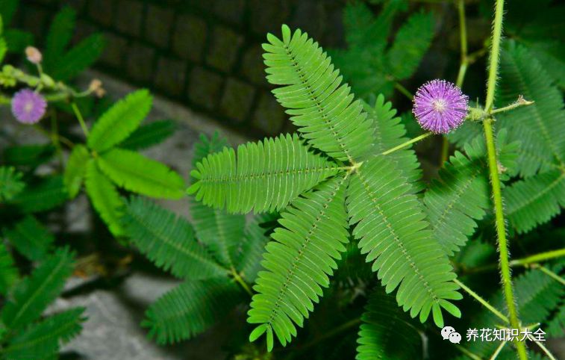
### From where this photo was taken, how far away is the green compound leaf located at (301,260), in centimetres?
roughly 27.6 cm

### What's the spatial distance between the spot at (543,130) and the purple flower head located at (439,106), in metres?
roughly 0.142 m

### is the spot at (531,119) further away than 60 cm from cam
no

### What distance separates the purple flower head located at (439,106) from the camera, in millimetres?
roughly 263 mm

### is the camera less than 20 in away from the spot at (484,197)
yes

